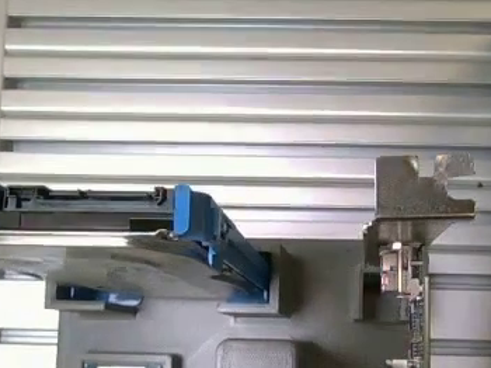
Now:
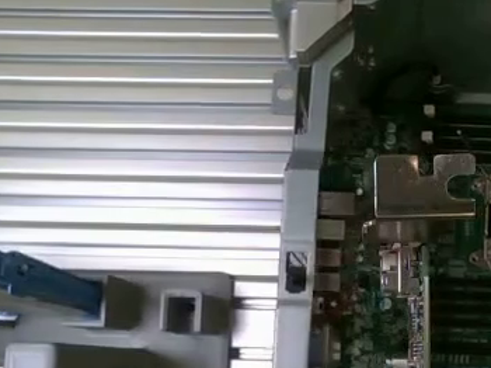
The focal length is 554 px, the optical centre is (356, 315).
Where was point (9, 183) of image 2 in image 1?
[119, 126]
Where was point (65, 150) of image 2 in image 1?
[192, 83]
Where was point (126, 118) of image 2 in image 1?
[272, 40]
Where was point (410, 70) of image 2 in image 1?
out of view
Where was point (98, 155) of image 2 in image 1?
[237, 88]
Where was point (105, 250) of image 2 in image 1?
[251, 213]
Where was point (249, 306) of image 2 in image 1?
[443, 286]
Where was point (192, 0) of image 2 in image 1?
out of view
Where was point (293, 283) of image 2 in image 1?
out of view
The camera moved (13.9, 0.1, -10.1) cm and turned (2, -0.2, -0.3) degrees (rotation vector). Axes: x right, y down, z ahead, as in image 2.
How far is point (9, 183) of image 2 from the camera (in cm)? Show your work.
In image 1: (119, 126)
Lens distortion: too large to triangulate
Estimated depth ≈ 45.2 cm
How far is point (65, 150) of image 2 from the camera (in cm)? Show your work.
In image 1: (192, 83)
Lens distortion: small
Corrected for the turn = (192, 83) rotated by (-2, 0.2, 0.3) degrees = (198, 105)
Shift in x = 198 - 65 = 133 px
Pixels from centre = 198 - 356 = -158 px
Depth = (focal length × move right - pixels from centre × move ahead) / shift = (554 × 13.9 - (-158) × (-10.1)) / 133 = (7700.6 - 1595.8) / 133 = 6104.8 / 133 = 45.9 cm
